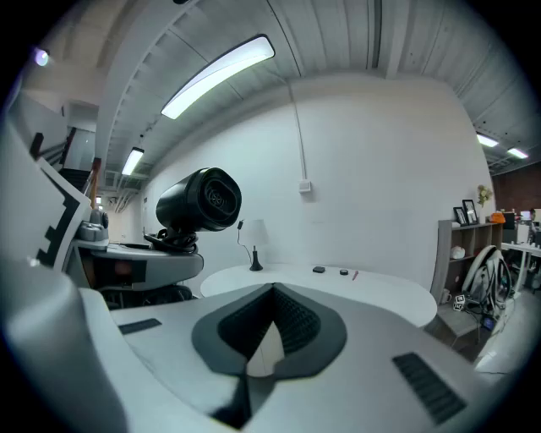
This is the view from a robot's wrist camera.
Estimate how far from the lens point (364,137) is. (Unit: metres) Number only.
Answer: 0.717
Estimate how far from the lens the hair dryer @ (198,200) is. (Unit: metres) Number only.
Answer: 0.110
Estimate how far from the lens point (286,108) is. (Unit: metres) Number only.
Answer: 0.975
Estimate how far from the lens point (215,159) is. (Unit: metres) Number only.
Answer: 1.340
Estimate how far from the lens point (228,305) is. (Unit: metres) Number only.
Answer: 0.070
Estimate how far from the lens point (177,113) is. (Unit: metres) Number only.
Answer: 0.961
